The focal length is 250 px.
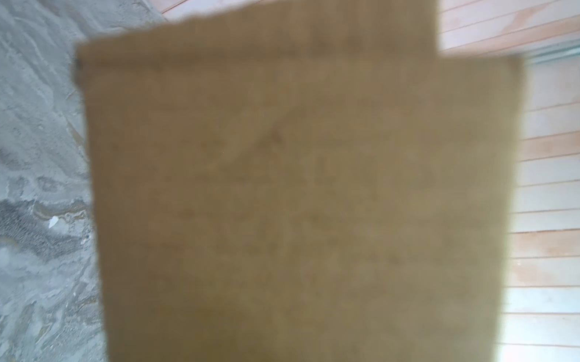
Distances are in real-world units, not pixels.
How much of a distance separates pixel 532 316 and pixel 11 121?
1148mm

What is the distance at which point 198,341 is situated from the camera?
0.045 m

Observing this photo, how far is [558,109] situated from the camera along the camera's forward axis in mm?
743

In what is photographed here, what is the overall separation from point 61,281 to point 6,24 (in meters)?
0.250

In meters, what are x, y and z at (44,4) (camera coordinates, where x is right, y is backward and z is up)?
(-0.279, -0.275, 0.188)

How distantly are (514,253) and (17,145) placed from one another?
1066 millimetres

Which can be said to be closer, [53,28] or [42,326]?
[42,326]

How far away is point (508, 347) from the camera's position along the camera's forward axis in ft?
2.405

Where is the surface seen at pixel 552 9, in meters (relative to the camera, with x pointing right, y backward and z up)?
(0.582, -0.640, 0.354)

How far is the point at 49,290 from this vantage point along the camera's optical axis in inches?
8.93

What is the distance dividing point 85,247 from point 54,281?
0.146ft

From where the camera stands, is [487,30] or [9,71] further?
[487,30]

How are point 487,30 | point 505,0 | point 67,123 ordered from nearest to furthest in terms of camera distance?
point 67,123 → point 505,0 → point 487,30

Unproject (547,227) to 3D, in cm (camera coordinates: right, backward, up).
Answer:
(70.0, -72.9, -12.3)

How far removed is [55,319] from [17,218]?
0.103 m

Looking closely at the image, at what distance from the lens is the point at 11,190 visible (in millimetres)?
214

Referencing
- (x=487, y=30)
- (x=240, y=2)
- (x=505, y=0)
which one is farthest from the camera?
(x=487, y=30)

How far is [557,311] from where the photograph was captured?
710 millimetres

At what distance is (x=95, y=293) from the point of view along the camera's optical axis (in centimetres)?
27.0

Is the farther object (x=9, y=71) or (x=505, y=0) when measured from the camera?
(x=505, y=0)

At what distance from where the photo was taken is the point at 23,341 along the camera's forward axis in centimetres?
20.0

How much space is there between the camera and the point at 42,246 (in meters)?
0.229

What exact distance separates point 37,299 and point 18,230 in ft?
0.219
